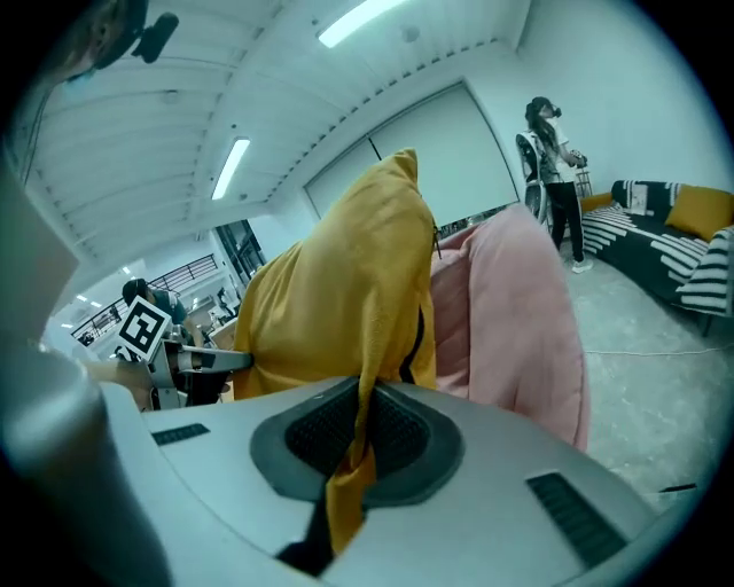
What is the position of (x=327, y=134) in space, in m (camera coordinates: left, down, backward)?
(0.649, -2.663, -2.400)

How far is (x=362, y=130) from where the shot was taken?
2.22 m

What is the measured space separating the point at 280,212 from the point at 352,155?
7.003 ft

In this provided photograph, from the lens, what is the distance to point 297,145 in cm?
229.5

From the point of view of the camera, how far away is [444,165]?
2146 mm

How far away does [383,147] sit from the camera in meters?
2.37

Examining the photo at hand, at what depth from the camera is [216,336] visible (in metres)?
2.60

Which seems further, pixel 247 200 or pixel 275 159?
pixel 247 200

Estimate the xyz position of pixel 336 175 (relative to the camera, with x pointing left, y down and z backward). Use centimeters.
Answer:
(52.5, -208.8, -288.4)

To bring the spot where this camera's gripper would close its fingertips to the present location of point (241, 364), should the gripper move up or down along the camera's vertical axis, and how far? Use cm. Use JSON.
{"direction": "down", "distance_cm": 4.6}

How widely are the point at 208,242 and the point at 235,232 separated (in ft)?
3.19

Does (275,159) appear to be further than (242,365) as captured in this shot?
Yes

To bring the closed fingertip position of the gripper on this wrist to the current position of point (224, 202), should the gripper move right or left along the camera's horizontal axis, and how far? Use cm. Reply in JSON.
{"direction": "left", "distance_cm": 272.2}

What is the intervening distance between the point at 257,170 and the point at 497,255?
11.721 feet

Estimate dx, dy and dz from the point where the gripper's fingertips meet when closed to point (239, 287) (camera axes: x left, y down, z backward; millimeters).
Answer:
(3966, -90, -4703)

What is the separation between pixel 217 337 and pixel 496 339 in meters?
3.90

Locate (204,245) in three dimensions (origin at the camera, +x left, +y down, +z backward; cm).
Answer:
(497.4, -132.0, -419.6)

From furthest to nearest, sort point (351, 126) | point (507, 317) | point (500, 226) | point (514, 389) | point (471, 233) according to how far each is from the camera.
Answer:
point (351, 126)
point (471, 233)
point (500, 226)
point (507, 317)
point (514, 389)

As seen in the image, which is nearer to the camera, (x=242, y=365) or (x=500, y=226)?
(x=242, y=365)

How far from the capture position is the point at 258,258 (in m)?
4.79

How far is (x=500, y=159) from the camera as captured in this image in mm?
1750

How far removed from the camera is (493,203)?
2086 mm

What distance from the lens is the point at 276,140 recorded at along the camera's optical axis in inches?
76.61

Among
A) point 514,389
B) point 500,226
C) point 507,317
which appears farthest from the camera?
point 500,226

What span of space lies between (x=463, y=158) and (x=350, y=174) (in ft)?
6.17

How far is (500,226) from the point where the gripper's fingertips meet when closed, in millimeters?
305

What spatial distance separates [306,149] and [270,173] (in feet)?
2.70
